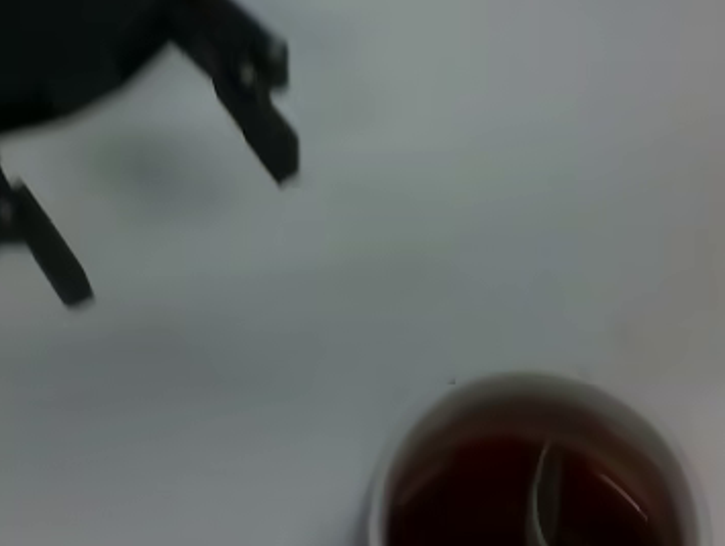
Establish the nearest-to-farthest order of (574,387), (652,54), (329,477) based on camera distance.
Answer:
(574,387) < (329,477) < (652,54)

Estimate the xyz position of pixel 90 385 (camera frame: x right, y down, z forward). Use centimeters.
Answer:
(-8.6, 3.6, 39.2)

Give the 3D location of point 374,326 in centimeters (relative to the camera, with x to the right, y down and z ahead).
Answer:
(0.4, 1.7, 39.8)

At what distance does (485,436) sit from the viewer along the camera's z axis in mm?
329

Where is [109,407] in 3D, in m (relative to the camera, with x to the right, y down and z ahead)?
(-0.079, 0.042, 0.389)

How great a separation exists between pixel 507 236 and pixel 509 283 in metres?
0.02

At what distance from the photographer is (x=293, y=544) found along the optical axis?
14.64 inches

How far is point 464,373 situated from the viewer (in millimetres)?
392

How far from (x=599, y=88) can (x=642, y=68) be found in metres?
0.02

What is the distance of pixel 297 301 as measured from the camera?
1.318ft

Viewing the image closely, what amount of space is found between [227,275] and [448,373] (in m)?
0.08

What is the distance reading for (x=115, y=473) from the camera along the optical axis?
1.250 ft

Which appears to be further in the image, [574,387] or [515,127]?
[515,127]

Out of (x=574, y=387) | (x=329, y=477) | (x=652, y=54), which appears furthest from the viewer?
(x=652, y=54)

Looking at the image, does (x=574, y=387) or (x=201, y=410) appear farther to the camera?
(x=201, y=410)

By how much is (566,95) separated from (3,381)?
21.2cm

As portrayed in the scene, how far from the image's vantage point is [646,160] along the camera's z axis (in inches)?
16.52

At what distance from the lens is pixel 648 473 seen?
30.9cm

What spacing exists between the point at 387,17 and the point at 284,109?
0.05 metres

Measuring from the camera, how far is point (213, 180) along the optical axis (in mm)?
420

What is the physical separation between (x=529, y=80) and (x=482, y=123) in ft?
0.08

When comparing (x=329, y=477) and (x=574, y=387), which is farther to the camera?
(x=329, y=477)

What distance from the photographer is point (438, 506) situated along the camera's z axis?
34.7 cm
